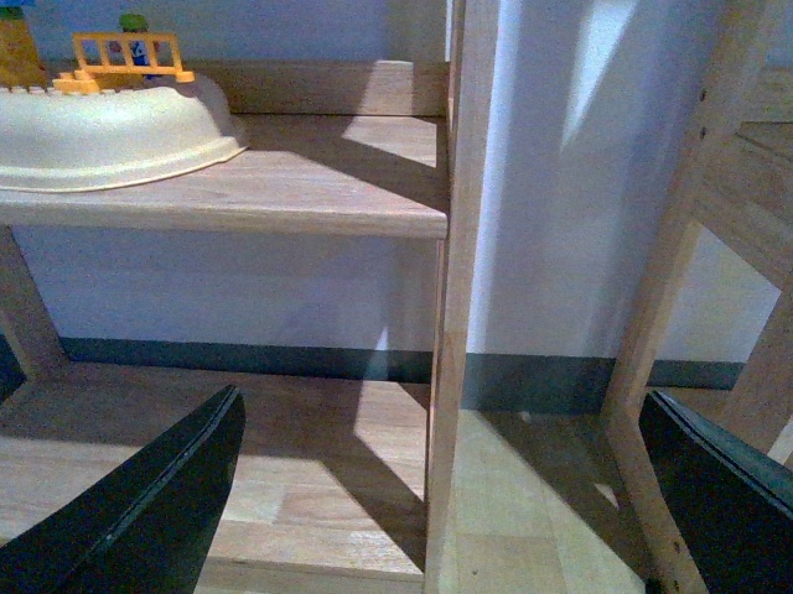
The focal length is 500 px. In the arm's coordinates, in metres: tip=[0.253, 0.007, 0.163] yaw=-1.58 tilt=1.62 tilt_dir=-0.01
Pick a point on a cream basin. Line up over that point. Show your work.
Cream basin: at (112, 129)
Spot straight below the gripper: below the image
Gap right in the image ≈ -0.199 m
Gap up in the image ≈ 0.265 m
Image right, in the arm's axes = (cos(yaw), sin(yaw)) = (cos(-1.58), sin(-1.58)) = (-0.009, -1.000)
Image up, in the arm's axes = (-sin(yaw), cos(yaw)) = (1.000, -0.009)
Move = gap right · image right + gap up · image up = -0.199 · (-0.009, -1.000) + 0.265 · (1.000, -0.009) = (0.267, 0.197) m
New position = tip + move = (0.253, 0.007) + (0.267, 0.197) = (0.520, 0.204) m
Distance to move = √(0.267² + 0.197²) = 0.332 m
Already lined up (within 0.02 m)? 0.332 ≥ 0.02, so no
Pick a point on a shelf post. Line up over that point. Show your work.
Shelf post: at (451, 311)
Spot straight below the gripper: below the image
Gap right in the image ≈ 0.031 m
Gap up in the image ≈ 0.215 m
Image right, in the arm's axes = (cos(yaw), sin(yaw)) = (cos(-1.58), sin(-1.58)) = (-0.009, -1.000)
Image up, in the arm's axes = (-sin(yaw), cos(yaw)) = (1.000, -0.009)
Move = gap right · image right + gap up · image up = 0.031 · (-0.009, -1.000) + 0.215 · (1.000, -0.009) = (0.215, -0.033) m
New position = tip + move = (0.253, 0.007) + (0.215, -0.033) = (0.468, -0.026) m
Distance to move = √(0.215² + (-0.033)²) = 0.218 m
Already lined up (within 0.02 m)? 0.218 ≥ 0.02, so no
